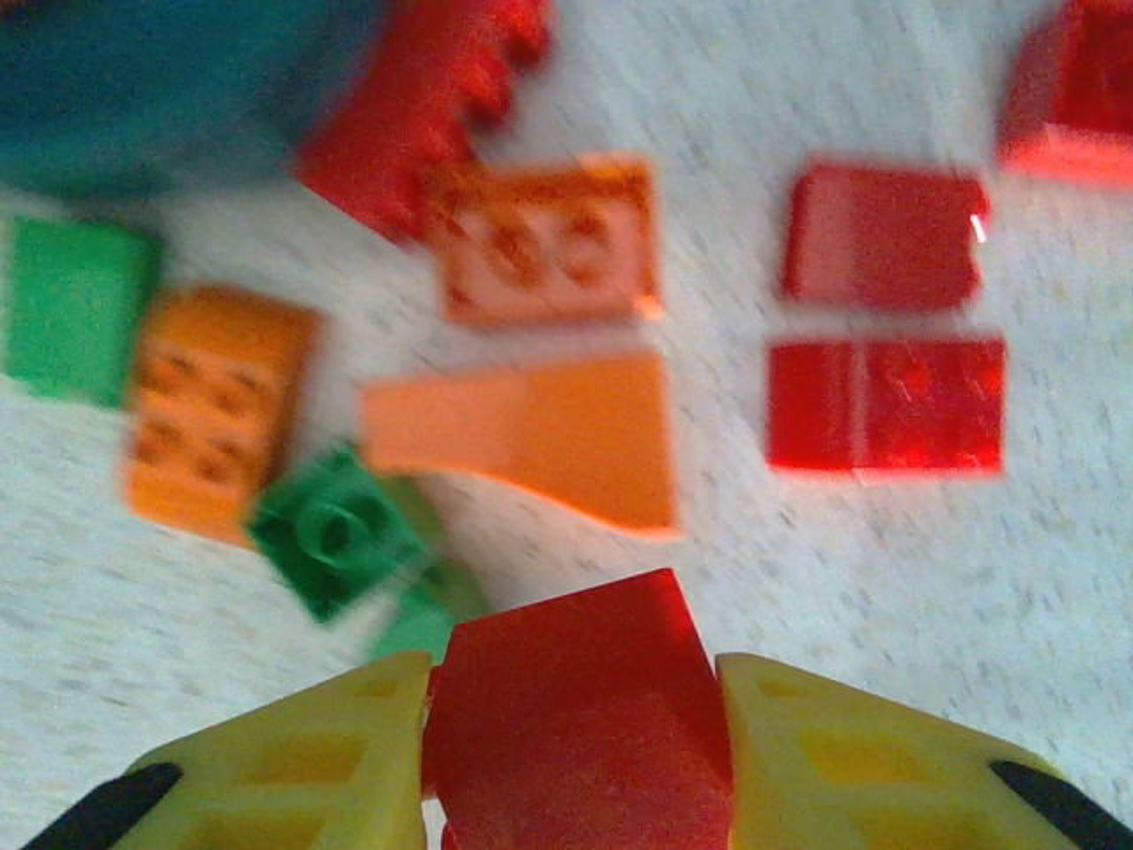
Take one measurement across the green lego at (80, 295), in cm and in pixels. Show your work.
Real size ~ 4.1 cm
Endpoints: (71, 399), (87, 223)
Apparent size = sqrt((87 - 71)**2 + (399 - 223)**2) = 177 px
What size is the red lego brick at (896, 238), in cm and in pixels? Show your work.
Real size ~ 3.9 cm
Endpoints: (792, 227), (970, 247)
Apparent size = sqrt((970 - 792)**2 + (247 - 227)**2) = 179 px
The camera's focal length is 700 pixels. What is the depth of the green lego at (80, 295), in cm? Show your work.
Distance = focal length * real size / apparent size = 700 * 4.1 / 177 = 16.2 cm
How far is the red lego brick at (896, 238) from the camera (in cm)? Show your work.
Distance = focal length * real size / apparent size = 700 * 3.9 / 179 = 15.3 cm
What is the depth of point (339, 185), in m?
0.141
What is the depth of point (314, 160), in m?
0.141
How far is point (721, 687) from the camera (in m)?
0.083
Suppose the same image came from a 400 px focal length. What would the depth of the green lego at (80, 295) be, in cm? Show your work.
Distance = focal length * real size / apparent size = 400 * 4.1 / 177 = 9.3 cm
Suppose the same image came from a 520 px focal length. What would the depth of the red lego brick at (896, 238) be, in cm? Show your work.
Distance = focal length * real size / apparent size = 520 * 3.9 / 179 = 11.3 cm
